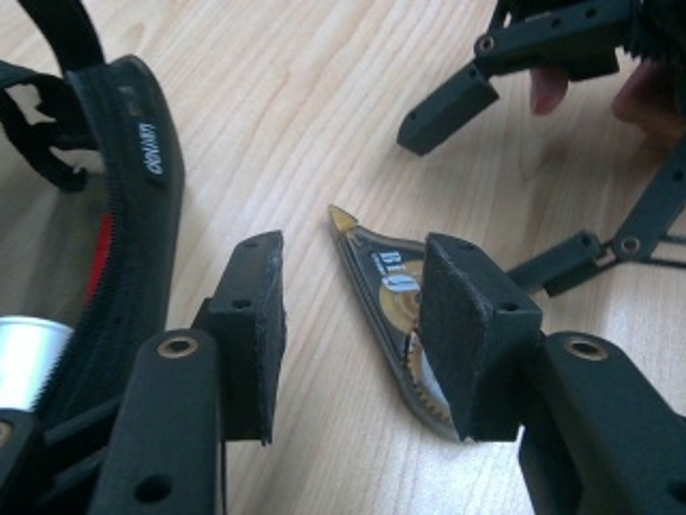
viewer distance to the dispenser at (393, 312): 16.6 centimeters
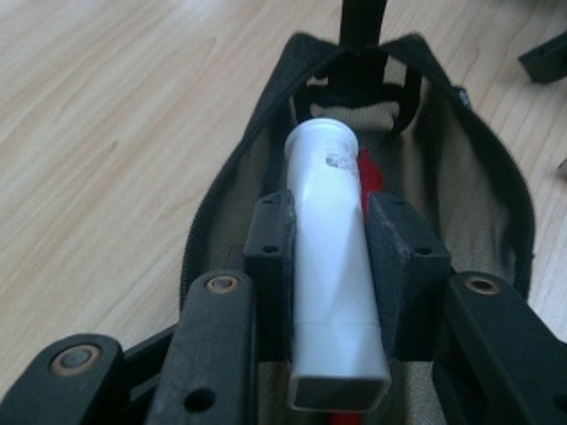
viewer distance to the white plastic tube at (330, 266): 9.3 centimeters
